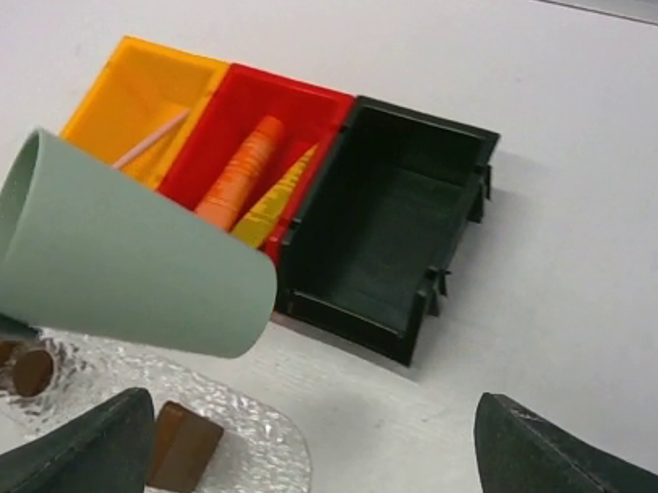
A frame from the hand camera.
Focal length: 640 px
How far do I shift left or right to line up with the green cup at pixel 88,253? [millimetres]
Roughly 95mm left for the green cup at pixel 88,253.
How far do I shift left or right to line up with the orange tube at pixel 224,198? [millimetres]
Roughly 82mm left for the orange tube at pixel 224,198.
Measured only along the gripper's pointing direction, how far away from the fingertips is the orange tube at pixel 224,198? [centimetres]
Around 35cm to go.
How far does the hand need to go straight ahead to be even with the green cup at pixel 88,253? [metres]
0.11m more.
